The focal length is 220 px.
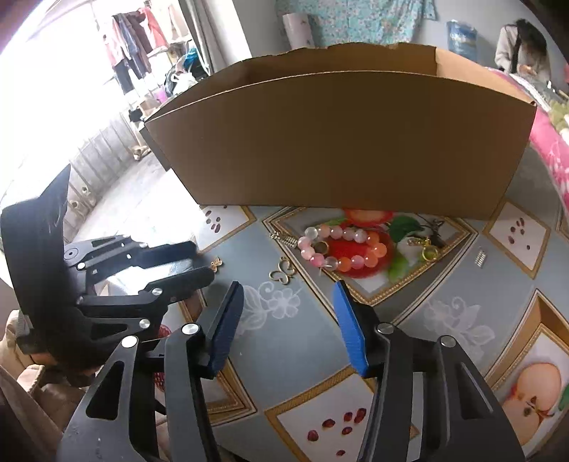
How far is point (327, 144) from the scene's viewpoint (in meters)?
0.122

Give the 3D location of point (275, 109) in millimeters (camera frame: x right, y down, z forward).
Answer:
(-9, -70, 109)

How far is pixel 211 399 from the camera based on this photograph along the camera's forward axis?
0.102m

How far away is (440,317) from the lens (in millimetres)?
102

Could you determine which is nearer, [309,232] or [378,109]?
[378,109]

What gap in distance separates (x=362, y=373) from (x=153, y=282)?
0.129 m

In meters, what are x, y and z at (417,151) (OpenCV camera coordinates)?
(0.074, -0.048, 0.106)

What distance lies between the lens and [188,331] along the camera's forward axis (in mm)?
70

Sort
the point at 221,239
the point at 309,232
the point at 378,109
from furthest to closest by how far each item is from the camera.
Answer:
the point at 221,239 → the point at 309,232 → the point at 378,109

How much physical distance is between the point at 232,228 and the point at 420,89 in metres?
0.174

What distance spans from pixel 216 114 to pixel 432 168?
142 mm

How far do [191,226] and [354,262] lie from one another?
0.159 meters

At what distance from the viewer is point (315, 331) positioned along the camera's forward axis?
0.119 meters

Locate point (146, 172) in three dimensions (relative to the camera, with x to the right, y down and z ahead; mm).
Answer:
(-1184, -493, 1449)

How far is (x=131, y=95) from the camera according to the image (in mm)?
1443

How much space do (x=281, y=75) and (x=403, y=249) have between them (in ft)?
0.947

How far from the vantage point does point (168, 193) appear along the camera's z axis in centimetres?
25.8

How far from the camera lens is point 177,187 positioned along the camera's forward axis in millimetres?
260

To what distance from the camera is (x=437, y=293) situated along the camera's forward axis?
0.111 meters

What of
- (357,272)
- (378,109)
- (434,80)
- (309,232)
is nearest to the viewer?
(434,80)

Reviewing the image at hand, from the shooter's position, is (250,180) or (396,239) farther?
(250,180)

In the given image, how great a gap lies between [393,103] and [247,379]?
17.5cm

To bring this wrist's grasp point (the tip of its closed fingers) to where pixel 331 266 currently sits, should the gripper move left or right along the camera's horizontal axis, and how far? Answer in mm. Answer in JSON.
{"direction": "right", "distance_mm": 25}

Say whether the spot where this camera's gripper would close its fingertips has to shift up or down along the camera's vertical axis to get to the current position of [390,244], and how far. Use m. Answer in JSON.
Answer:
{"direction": "up", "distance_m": 0.028}

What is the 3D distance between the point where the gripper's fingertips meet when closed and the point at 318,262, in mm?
26

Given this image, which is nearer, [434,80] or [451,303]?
[434,80]

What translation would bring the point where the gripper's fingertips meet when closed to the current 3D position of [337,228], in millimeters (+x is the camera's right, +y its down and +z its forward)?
(32, -39, 23)
